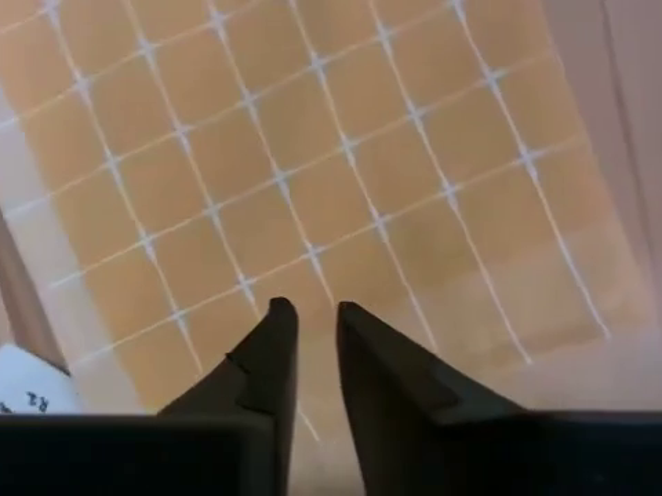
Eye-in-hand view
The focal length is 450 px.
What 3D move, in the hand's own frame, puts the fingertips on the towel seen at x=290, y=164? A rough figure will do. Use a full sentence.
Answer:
Relative to the jaws and in their own frame, the towel seen at x=290, y=164 is 1 cm left, 2 cm up and 9 cm forward.
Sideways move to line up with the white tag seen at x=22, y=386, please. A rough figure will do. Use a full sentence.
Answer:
Taken left-right from the claw, the white tag seen at x=22, y=386 is located 13 cm left.
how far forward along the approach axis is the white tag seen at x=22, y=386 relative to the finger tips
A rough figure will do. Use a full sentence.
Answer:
Along the gripper's pointing direction, the white tag seen at x=22, y=386 lies ahead of the fingertips by 6 cm.
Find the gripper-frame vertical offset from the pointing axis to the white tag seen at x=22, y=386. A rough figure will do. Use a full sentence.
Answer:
Seen from the wrist camera, the white tag seen at x=22, y=386 sits off the gripper axis vertically, at 7 cm down.
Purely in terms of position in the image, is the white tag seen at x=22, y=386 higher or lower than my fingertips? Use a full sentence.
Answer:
The white tag seen at x=22, y=386 is lower in the image.
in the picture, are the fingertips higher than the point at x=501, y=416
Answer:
Yes.
